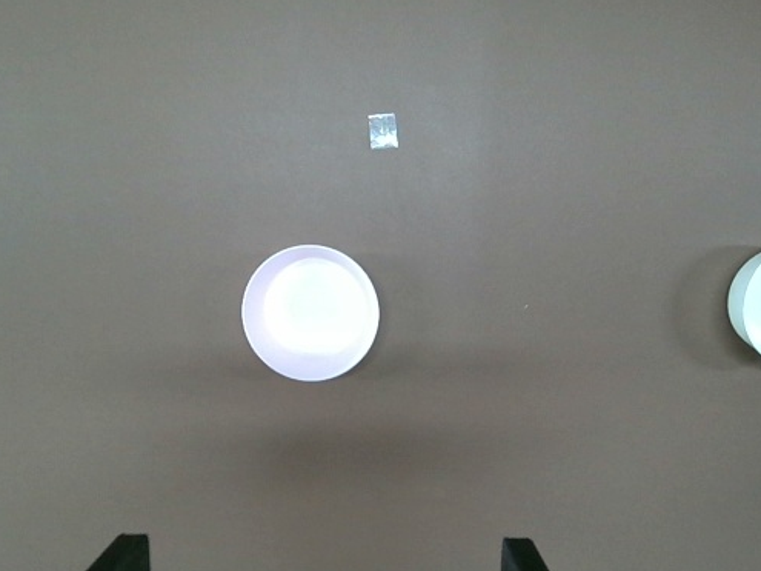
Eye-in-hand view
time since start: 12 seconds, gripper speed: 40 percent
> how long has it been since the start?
12 seconds
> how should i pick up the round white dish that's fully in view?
grip it gently by the rim
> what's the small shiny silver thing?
it looks like a little square piece of foil or reflective tape stuck on the surface.
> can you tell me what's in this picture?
it's a view from above of a plain brownish-grey surface with a round white dish, a small shiny square, part of another pale round object at the right edge, and two dark gripper tips at the bottom.
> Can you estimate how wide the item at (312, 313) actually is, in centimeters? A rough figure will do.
13
